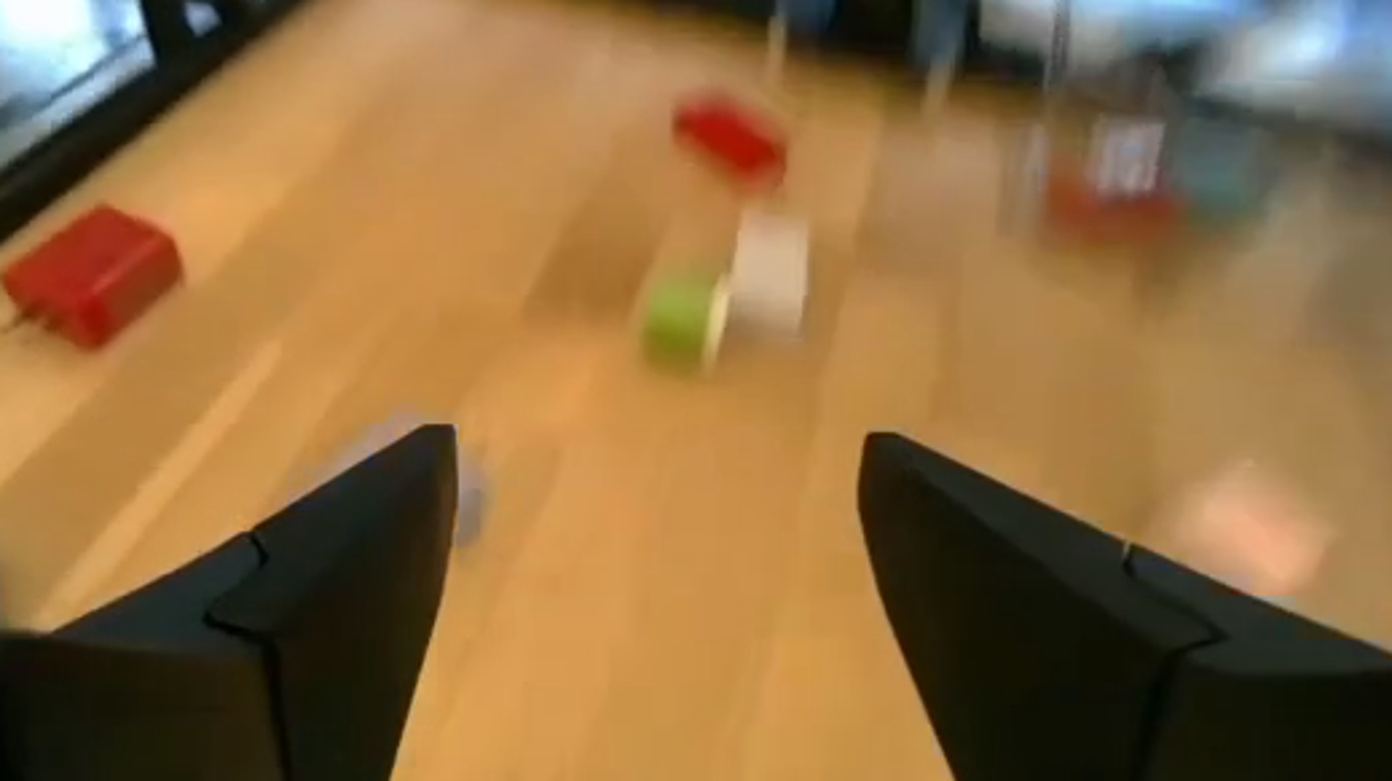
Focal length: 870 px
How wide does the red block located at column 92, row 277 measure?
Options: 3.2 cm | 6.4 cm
6.4 cm
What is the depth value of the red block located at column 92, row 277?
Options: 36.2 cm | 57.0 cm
36.2 cm
